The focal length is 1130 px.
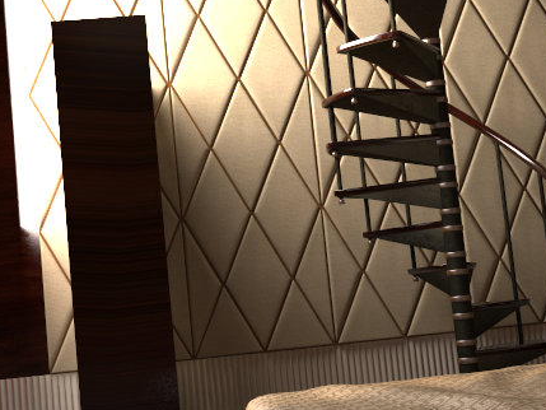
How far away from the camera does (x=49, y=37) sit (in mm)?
4821

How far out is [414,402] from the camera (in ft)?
6.98

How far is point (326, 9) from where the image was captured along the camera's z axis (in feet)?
15.3

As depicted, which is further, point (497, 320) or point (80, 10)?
point (80, 10)

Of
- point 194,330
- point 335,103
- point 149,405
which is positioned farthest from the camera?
point 194,330

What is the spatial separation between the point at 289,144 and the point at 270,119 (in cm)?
14

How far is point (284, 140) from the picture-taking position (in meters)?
4.89

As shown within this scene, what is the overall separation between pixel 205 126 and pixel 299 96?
434mm

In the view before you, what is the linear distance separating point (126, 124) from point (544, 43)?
2261 mm

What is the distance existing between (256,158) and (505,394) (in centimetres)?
287

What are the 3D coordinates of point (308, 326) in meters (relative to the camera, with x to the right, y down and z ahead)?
(0.15, 0.51, 4.82)

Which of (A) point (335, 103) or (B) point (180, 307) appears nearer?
(A) point (335, 103)

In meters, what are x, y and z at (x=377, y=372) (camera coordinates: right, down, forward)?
(0.44, 0.71, 4.85)

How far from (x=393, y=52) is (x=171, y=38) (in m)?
1.15

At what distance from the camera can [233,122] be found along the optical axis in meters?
4.87

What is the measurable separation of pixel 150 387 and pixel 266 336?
1312 mm

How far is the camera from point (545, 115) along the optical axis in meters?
5.02

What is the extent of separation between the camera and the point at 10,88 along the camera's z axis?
4818 mm

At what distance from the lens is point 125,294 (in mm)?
3553

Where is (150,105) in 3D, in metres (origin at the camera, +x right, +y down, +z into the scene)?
(-0.39, -0.32, 3.61)

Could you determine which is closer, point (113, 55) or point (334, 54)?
point (113, 55)

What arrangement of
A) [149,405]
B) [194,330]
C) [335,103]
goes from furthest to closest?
[194,330] → [335,103] → [149,405]

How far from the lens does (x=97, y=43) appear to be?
361 centimetres
